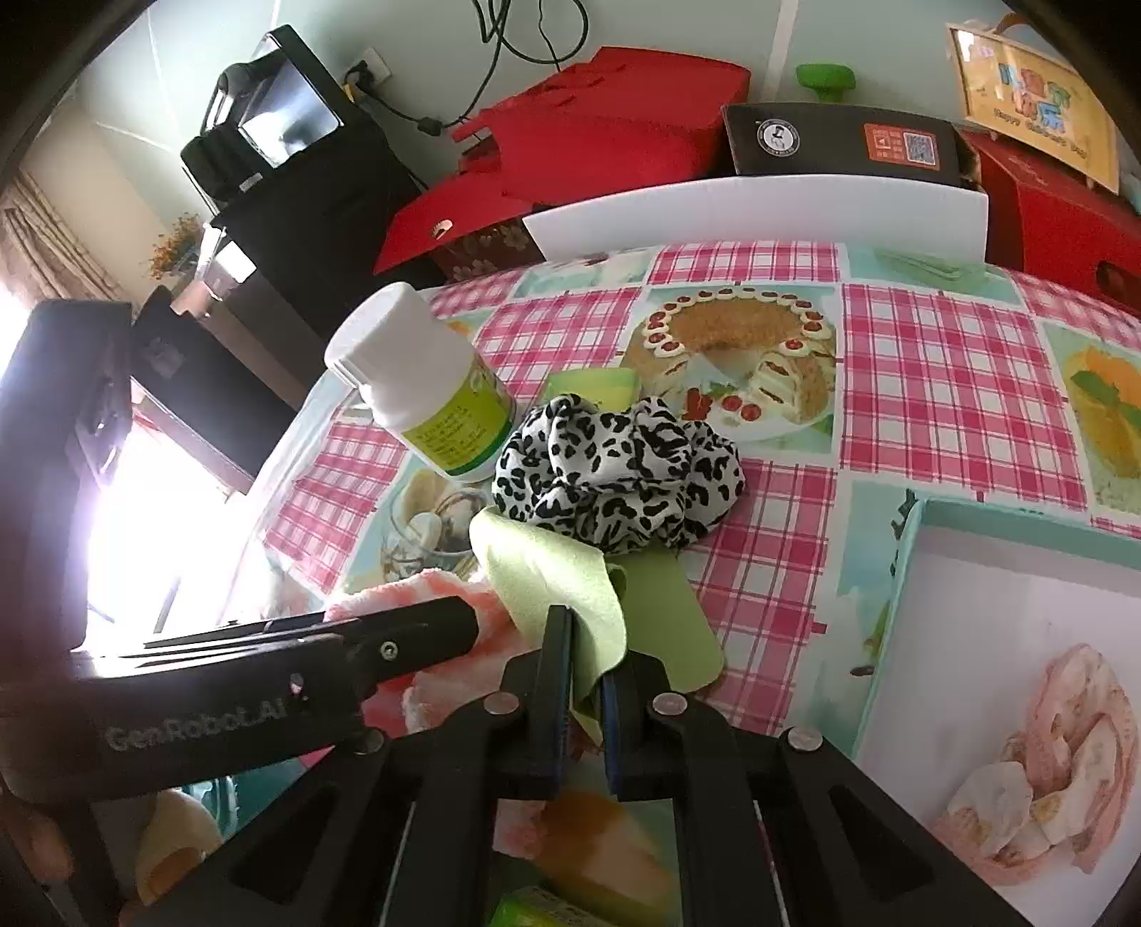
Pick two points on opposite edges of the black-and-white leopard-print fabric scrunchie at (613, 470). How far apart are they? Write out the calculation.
Actual size ≈ 8.1 cm
Edge pixels: (513, 433), (729, 511)
Apparent size = √((729 − 513)² + (511 − 433)²) = 230 px
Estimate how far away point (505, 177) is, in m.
0.332
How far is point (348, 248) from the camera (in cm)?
50.8
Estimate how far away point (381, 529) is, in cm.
23.9
